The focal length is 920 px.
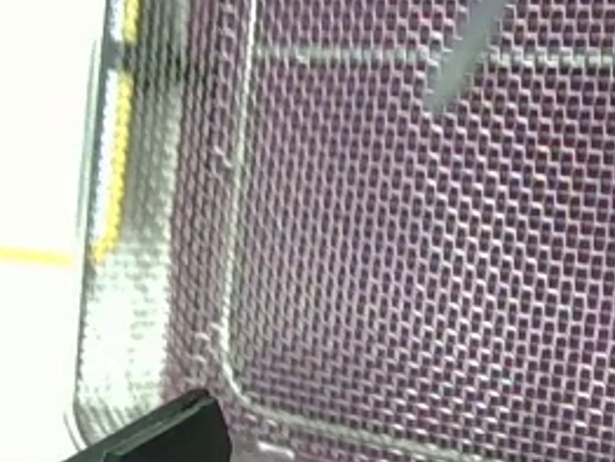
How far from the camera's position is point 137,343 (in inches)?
15.85

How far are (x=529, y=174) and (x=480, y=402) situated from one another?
3.41 inches

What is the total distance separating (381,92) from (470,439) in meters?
0.139

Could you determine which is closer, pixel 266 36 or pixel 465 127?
pixel 465 127

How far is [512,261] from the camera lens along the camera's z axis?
330mm

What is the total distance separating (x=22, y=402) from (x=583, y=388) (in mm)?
296

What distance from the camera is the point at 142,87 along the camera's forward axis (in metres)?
0.407

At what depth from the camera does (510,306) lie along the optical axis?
33.1 cm

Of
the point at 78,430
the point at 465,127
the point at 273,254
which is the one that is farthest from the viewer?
the point at 273,254

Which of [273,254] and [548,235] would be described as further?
[273,254]

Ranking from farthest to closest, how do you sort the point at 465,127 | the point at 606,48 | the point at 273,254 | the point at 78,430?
the point at 273,254, the point at 78,430, the point at 465,127, the point at 606,48

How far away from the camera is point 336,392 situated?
0.372m

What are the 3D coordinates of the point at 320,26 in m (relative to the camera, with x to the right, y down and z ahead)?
(0.007, -0.083, 0.386)

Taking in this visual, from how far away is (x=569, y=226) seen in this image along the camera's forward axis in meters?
0.319

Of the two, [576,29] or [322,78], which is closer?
[576,29]

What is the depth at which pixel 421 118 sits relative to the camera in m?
0.356

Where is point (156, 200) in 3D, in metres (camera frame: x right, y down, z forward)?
(-0.063, -0.012, 0.415)

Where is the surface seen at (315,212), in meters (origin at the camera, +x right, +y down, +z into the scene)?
(0.004, -0.007, 0.383)

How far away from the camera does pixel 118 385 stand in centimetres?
39.1

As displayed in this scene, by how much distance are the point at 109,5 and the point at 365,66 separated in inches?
4.24

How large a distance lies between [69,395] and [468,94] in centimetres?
19.2

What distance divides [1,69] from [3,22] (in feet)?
0.064

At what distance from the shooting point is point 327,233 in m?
0.379
